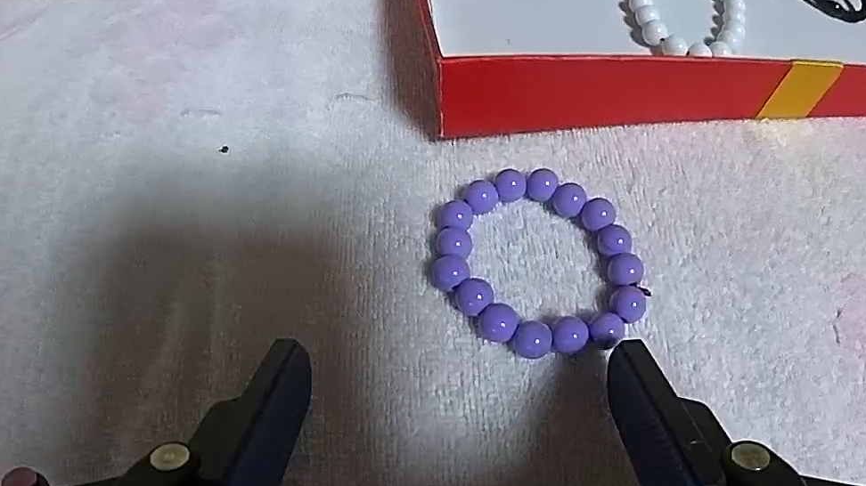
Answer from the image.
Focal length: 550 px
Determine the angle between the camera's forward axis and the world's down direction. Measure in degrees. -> 30
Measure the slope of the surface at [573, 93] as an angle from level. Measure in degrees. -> 89
